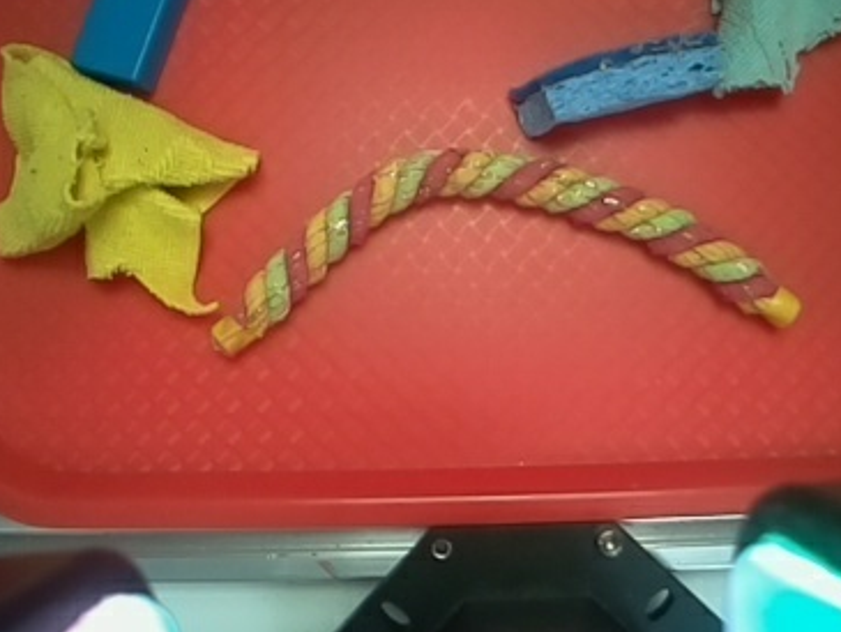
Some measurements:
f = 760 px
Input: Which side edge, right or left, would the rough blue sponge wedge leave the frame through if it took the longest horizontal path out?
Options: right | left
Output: left
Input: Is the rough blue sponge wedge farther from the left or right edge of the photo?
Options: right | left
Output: left
